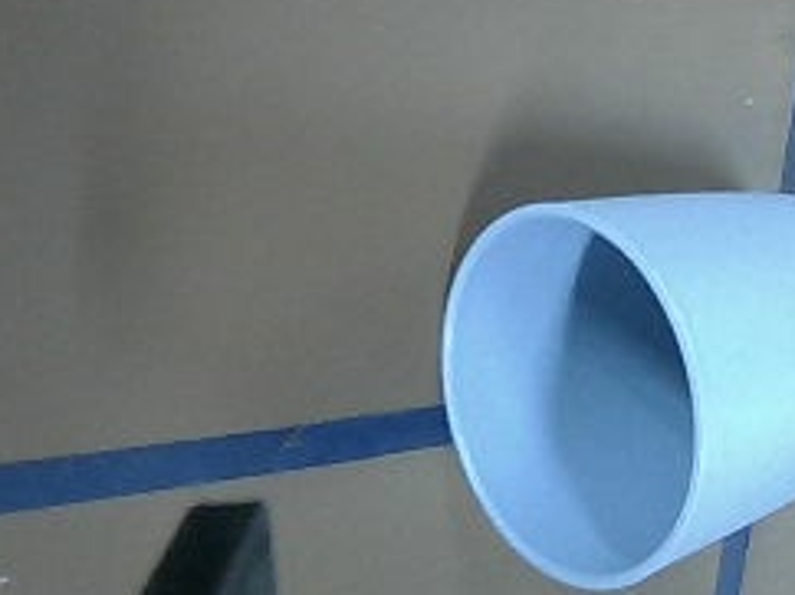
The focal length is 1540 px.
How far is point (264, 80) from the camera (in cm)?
30.5
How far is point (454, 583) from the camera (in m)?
0.362
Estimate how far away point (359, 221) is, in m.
0.326
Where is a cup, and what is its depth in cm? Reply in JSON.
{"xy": [612, 405], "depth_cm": 36.0}
